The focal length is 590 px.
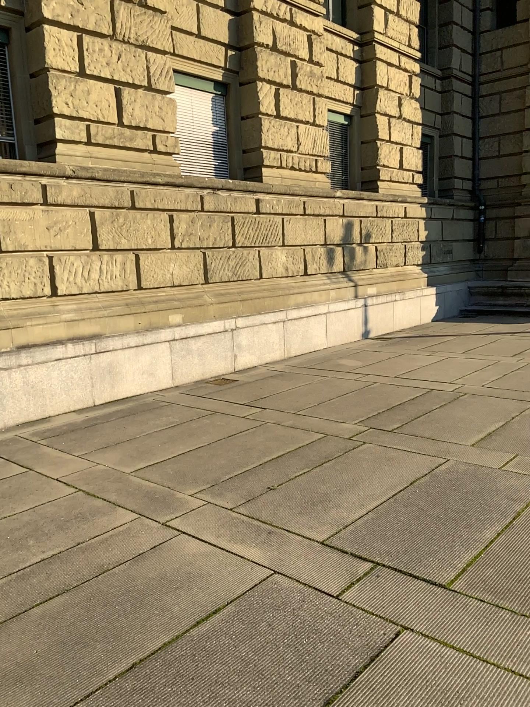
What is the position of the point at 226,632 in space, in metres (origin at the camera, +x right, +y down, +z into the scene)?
(-0.16, 1.24, 2.55)

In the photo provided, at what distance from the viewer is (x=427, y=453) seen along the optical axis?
4.67 m

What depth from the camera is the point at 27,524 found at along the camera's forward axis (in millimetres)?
3697

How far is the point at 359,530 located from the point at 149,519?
132 cm

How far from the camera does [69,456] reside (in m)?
4.94

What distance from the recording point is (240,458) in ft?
15.7

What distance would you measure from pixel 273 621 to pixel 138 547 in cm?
108

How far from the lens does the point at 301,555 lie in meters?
3.19

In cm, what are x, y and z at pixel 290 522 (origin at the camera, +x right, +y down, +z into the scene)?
(16, 108, 360)

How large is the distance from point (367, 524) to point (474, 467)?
124 centimetres

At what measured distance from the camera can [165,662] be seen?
7.81ft

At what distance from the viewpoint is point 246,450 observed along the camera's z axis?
4996 mm

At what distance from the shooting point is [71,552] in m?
3.34

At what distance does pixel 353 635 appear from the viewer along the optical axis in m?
2.48

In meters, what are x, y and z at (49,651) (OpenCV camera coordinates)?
(-0.91, 1.30, 2.49)

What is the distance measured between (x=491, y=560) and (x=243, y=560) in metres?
1.26
